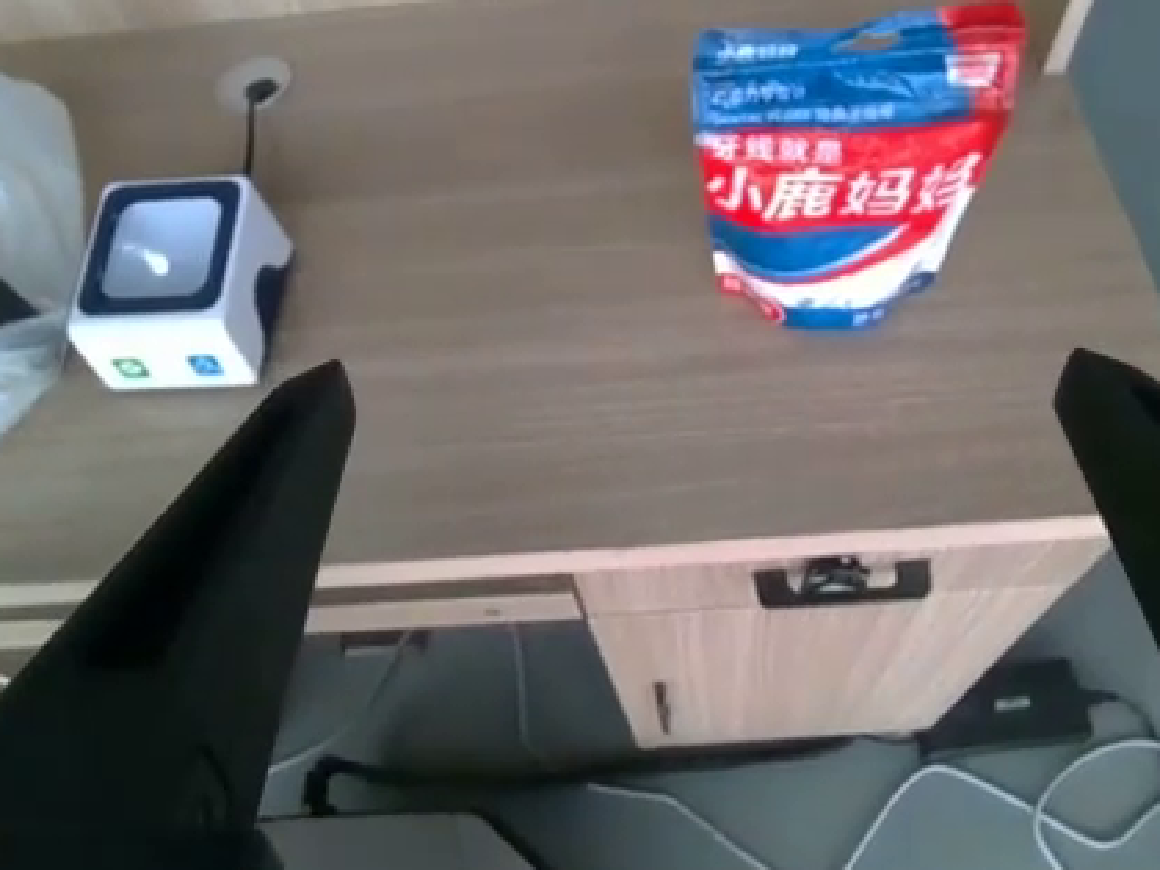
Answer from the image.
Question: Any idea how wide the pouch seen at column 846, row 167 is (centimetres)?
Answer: 14.2 cm.

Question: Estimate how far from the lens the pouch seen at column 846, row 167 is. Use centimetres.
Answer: 43.9 cm.

